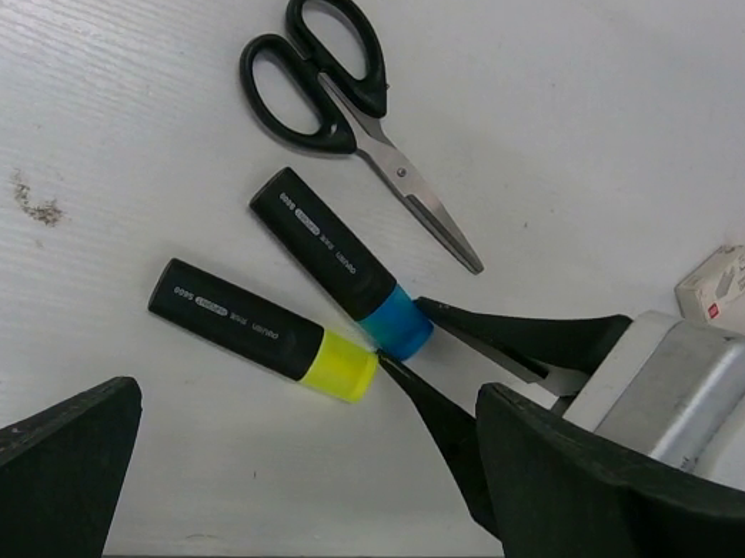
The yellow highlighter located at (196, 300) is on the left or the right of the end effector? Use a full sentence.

Compared with the jaws, the yellow highlighter is off to the left.

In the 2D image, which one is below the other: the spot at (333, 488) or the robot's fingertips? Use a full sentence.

The spot at (333, 488) appears below the robot's fingertips in the 2D image.

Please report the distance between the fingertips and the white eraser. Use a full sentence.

The gap from the gripper tips to the white eraser is around 34.3 cm.

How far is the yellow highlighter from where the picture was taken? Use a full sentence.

The distance from the camera to the yellow highlighter comes out to 22.4 cm.

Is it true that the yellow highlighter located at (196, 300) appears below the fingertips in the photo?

No.

